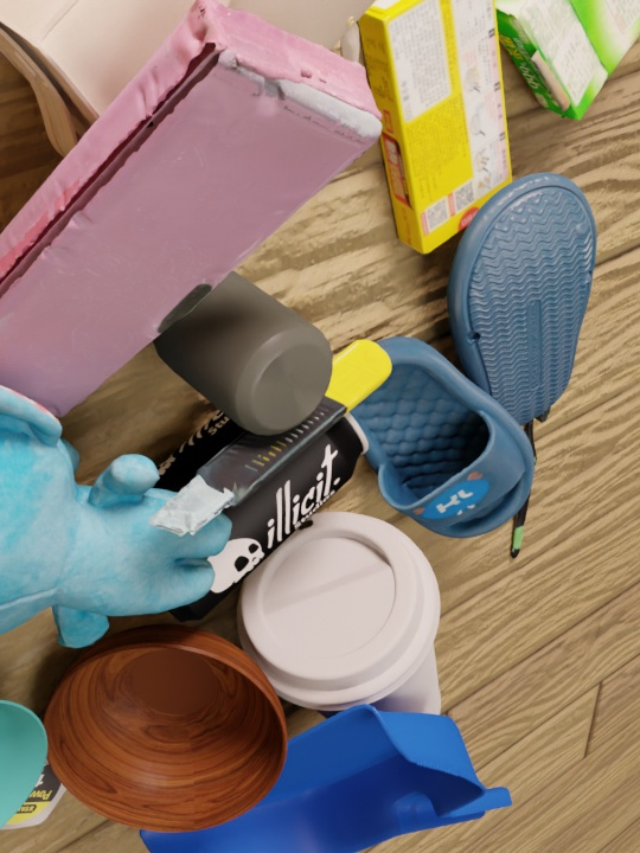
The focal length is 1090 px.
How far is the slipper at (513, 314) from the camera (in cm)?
71.7
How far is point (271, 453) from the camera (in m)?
0.537
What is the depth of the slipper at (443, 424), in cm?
72.1
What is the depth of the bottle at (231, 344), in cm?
53.9
